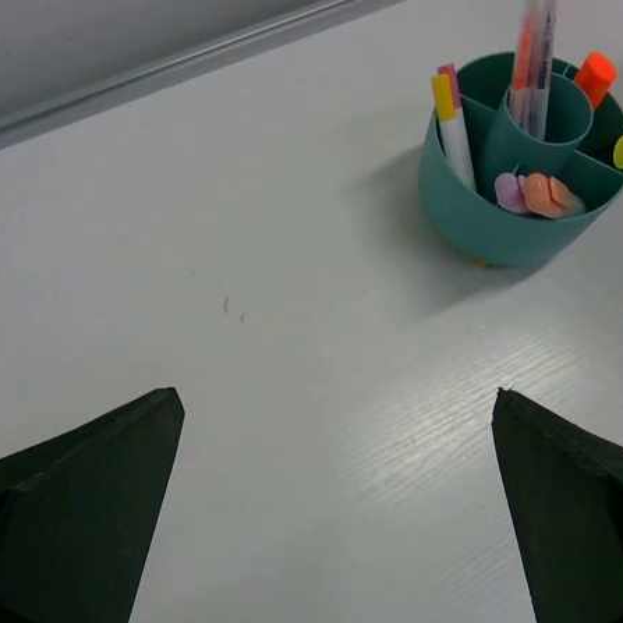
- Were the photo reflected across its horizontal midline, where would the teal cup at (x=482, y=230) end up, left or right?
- right
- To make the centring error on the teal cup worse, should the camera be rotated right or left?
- left
